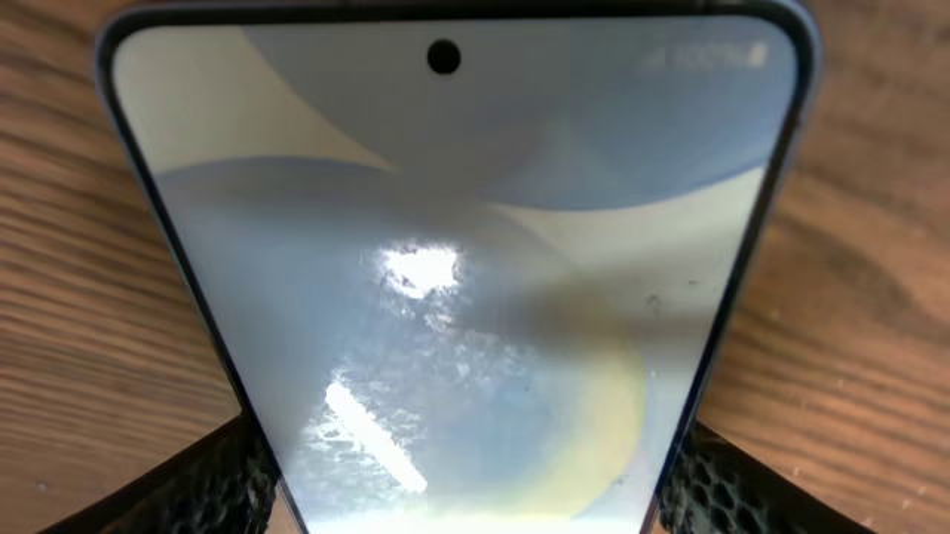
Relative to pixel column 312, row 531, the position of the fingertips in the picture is higher.
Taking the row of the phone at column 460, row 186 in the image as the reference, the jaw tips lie below it.
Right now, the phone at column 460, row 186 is 0.057 metres from the gripper tips.
